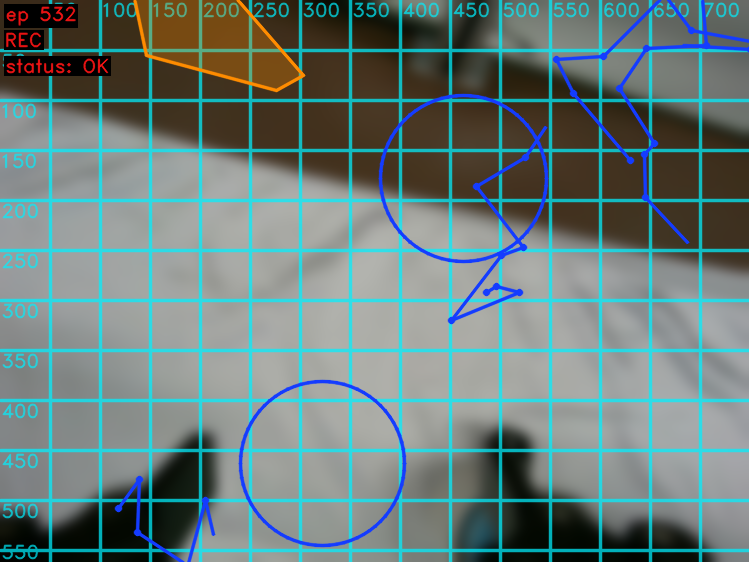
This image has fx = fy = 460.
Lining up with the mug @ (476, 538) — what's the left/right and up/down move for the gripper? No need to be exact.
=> 78 millimetres right; 124 millimetres down
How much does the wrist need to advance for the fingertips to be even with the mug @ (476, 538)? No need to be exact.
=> 137 millimetres
